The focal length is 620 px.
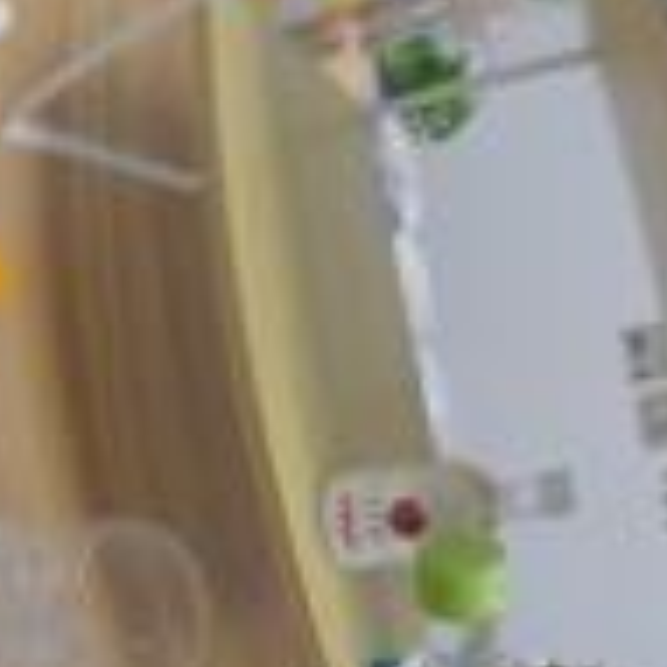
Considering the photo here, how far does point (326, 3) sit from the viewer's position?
0.692 m

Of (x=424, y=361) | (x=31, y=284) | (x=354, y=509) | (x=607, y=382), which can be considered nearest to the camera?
(x=354, y=509)

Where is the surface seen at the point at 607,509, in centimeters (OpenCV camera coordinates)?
(88.2, 57.4, 180.4)

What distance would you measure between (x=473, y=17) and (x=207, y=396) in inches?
50.23

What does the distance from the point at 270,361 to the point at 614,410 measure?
1832 mm

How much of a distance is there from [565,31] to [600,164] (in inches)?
18.55

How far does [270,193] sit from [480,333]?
1.801 metres

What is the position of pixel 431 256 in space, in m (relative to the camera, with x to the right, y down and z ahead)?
(0.326, -0.265, 2.056)

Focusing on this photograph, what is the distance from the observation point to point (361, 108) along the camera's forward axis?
0.407m

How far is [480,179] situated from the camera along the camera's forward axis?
198.9cm

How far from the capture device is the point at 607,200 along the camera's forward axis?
5.966ft

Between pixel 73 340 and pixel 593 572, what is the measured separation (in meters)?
1.958

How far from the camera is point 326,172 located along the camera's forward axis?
329 millimetres

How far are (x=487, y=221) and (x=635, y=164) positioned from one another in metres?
1.739

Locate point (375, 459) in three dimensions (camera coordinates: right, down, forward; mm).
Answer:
(20, 63, 302)

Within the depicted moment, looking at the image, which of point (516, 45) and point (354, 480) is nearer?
point (354, 480)

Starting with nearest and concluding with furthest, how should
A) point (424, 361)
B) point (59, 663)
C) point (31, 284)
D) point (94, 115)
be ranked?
1. point (59, 663)
2. point (31, 284)
3. point (94, 115)
4. point (424, 361)

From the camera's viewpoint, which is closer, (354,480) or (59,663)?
(59,663)

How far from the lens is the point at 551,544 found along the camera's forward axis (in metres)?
1.877

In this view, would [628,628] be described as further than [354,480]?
Yes

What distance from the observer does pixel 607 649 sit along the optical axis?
178.1cm

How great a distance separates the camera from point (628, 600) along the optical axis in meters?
1.761

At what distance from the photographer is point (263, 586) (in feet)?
1.462
